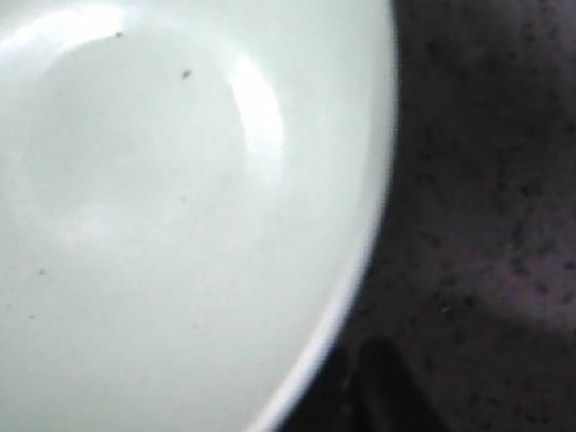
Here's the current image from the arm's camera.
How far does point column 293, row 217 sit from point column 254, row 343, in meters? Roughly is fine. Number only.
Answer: 0.02
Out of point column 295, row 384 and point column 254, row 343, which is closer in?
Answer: point column 295, row 384
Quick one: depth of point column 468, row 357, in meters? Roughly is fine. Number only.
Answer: 0.14
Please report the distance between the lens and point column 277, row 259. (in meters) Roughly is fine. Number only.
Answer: 0.14
